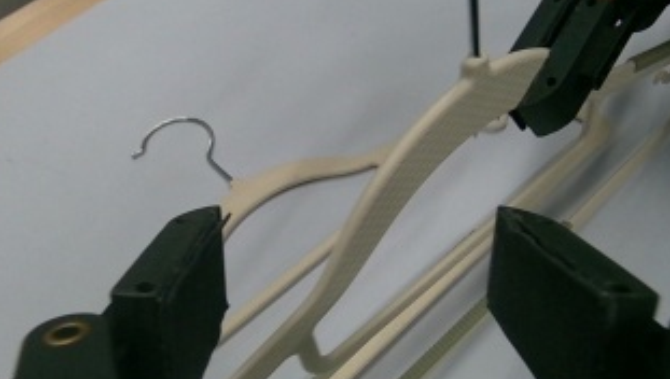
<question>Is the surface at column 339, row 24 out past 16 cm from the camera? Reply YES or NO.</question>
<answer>YES.</answer>
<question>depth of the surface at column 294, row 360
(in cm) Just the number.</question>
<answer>21.4</answer>
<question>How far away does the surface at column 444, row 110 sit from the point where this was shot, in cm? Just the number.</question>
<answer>12.9</answer>
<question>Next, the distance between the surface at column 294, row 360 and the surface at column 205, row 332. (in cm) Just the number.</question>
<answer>13.9</answer>
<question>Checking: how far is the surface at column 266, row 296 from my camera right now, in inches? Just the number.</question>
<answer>9.2</answer>
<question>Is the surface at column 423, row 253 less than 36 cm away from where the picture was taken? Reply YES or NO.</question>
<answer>YES.</answer>
